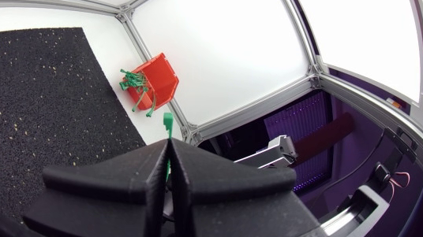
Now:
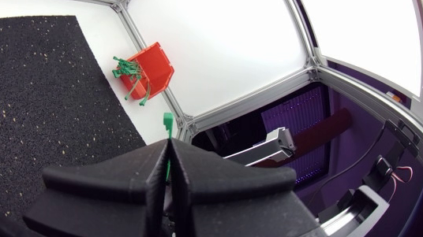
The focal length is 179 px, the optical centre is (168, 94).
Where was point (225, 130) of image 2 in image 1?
[228, 137]
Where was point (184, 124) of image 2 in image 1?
[188, 133]
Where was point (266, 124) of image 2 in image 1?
[269, 130]
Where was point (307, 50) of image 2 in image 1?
[309, 58]
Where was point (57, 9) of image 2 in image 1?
[63, 21]
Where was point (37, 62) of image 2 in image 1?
[46, 75]
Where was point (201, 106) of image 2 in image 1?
[205, 115]
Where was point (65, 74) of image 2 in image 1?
[73, 87]
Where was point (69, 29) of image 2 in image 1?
[76, 41]
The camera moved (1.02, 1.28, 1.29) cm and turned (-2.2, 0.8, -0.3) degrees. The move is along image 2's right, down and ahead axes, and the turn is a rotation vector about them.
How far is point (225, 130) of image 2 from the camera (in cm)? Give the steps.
Match in image 1: (228, 137)
Lens distortion: small
Corrected for the turn = (228, 137) rotated by (2.2, -0.8, 0.3) degrees = (225, 130)
Disparity in x = 225 - 225 = 0 px, too small to triangulate
Estimated depth: about 202.0 cm
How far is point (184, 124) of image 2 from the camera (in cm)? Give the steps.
Match in image 1: (188, 133)
Lens distortion: small
Corrected for the turn = (188, 133) rotated by (2.2, -0.8, 0.3) degrees = (185, 126)
Disparity in y = 126 - 124 = 2 px, too small to triangulate
Estimated depth: about 86.9 cm
